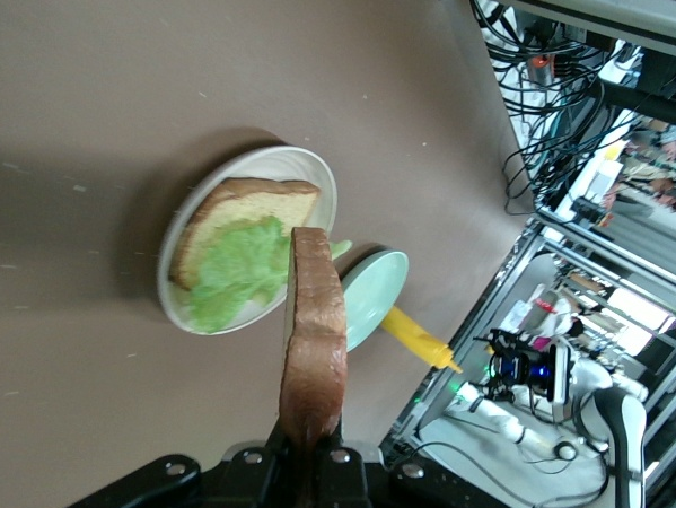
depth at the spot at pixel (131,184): 303 millimeters
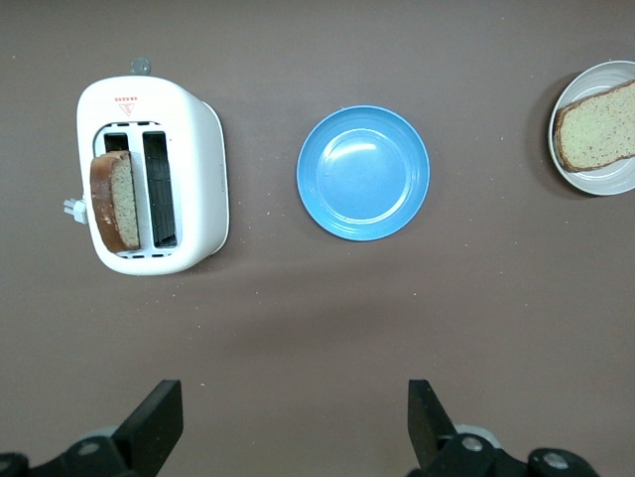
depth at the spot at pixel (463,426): 661 millimeters
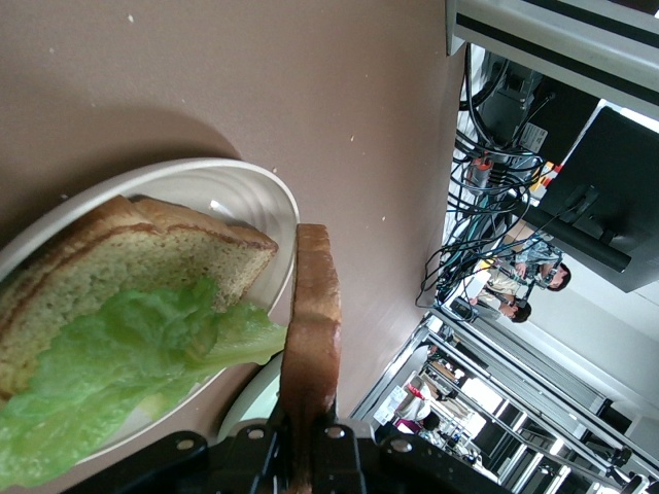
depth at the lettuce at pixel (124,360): 183 millimeters
